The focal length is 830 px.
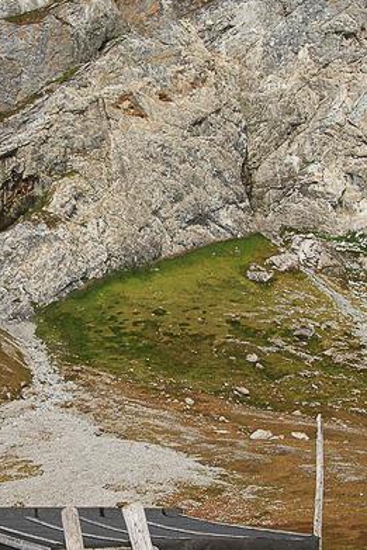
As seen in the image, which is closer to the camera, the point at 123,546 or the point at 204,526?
the point at 123,546

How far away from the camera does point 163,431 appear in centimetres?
7338

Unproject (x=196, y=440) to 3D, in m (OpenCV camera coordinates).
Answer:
(1.00, 14.17, 70.73)

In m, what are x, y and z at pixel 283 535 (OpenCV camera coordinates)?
(2.57, 6.82, 22.03)

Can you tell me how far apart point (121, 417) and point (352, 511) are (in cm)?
2838

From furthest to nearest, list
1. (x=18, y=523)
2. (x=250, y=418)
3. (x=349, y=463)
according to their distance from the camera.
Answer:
(x=250, y=418) > (x=349, y=463) > (x=18, y=523)

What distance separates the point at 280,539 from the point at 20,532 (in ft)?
21.5

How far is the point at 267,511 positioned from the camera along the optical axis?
50.6 metres

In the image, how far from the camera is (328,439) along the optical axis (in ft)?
248

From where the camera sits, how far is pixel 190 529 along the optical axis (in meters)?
23.2

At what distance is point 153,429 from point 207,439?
16.8 ft

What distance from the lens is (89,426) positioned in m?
73.2

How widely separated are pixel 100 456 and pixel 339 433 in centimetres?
2497

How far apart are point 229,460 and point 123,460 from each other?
28.0ft

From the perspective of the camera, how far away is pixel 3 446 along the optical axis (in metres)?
66.3

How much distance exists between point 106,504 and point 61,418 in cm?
2594

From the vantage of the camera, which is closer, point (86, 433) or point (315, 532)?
point (315, 532)

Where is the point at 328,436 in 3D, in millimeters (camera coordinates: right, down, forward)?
(13012, 14825, 76928)

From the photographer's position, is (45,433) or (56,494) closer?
(56,494)

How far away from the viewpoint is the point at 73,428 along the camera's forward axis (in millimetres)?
72299

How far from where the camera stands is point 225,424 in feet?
254

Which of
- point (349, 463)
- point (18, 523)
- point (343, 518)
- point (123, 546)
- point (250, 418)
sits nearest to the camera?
point (123, 546)

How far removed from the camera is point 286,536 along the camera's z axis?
21880mm
